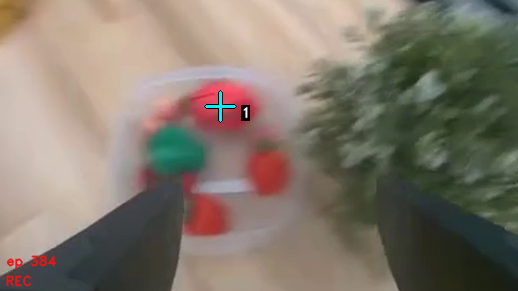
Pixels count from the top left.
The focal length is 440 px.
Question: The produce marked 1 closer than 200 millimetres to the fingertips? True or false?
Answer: false

